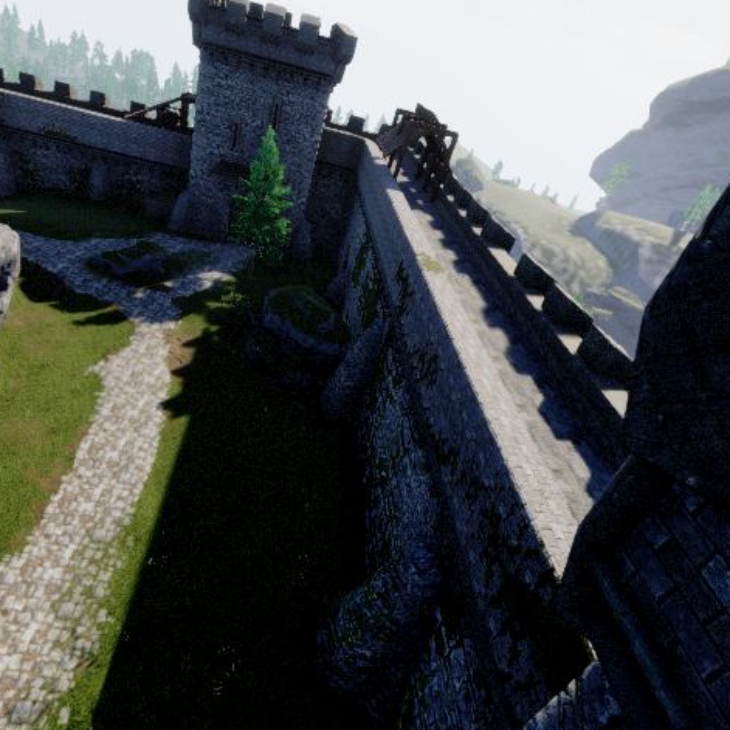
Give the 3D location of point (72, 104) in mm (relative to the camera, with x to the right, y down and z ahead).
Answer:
(-26326, -23384, 42217)

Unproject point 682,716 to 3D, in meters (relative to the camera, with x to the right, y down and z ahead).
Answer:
(1.42, 1.59, 2.38)

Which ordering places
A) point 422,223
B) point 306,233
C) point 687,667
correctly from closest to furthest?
point 687,667 < point 422,223 < point 306,233

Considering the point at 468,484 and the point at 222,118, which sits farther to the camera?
the point at 222,118

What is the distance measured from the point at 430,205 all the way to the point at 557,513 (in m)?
26.2

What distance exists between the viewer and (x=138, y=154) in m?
41.4

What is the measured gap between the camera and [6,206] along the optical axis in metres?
36.8

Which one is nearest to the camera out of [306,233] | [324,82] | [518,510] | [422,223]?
[518,510]

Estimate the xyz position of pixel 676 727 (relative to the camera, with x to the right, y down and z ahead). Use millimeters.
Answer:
(1387, 1632, 2374)

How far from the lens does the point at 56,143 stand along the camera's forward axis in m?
40.3

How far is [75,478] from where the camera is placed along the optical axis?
60.1ft

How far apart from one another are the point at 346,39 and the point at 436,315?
28963 mm

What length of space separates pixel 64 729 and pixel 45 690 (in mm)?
1205

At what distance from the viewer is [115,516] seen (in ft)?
57.6

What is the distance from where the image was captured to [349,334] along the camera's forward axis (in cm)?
3024

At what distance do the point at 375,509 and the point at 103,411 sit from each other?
512 inches

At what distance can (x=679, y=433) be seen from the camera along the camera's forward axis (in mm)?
2418

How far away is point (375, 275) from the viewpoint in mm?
28756

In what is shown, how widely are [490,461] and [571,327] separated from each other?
857 cm

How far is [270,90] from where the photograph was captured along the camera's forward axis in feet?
122

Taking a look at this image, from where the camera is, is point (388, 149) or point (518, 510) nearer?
point (518, 510)

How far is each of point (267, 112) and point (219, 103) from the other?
371 centimetres

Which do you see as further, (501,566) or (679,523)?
(501,566)
